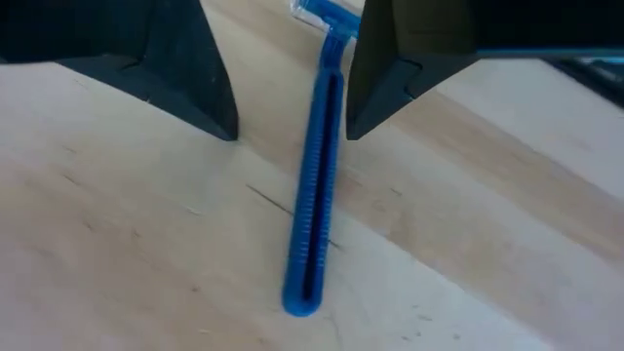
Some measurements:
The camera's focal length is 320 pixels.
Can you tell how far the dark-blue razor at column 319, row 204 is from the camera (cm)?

9.4 cm

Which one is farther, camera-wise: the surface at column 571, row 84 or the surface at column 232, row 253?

The surface at column 571, row 84

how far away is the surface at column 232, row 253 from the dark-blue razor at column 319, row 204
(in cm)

2.8 cm

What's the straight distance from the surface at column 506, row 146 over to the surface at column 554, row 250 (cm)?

4.0 cm

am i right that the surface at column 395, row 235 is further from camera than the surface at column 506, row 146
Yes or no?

No

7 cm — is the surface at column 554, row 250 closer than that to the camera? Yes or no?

No

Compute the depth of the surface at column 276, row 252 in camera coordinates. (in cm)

8.4 cm

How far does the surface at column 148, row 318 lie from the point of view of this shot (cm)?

7.2 cm

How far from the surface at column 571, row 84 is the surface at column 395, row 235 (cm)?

13.1 cm

